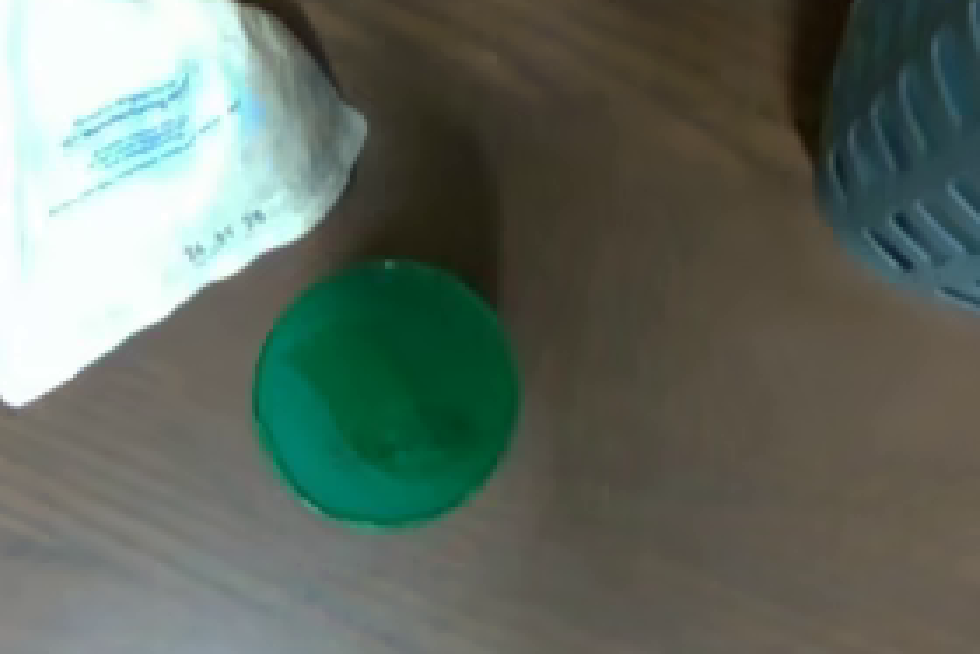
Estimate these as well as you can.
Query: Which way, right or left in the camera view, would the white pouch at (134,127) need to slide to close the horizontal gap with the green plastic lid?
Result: right
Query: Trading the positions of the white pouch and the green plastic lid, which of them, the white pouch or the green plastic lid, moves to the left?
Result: the green plastic lid
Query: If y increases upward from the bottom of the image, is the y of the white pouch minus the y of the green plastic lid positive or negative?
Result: positive
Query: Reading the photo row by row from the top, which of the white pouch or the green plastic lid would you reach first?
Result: the white pouch
